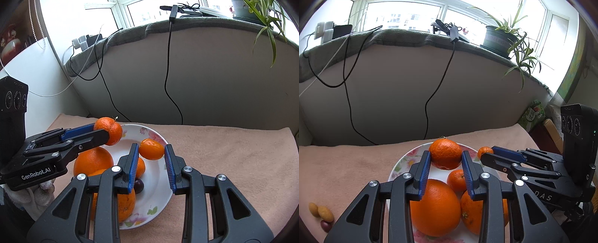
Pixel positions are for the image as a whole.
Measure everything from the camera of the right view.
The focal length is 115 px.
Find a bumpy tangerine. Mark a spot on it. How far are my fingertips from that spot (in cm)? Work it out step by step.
Where the fingertips would meet: pixel (446, 154), depth: about 13.1 cm
Bumpy tangerine: pixel (445, 156), depth: about 11.3 cm
Ahead = object depth - fingertip depth = 11.3 - 13.1 = -1.8 cm
Right of the fingertips: about -0.1 cm
Down from the fingertips: about -0.2 cm
Total distance = sqrt(ahead^2 + right^2 + down^2) = sqrt((-1.8)^2 + (-0.1)^2 + (-0.2)^2) = 1.8 cm
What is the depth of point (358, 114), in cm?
25.7
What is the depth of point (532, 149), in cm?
15.3
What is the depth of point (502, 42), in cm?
31.6
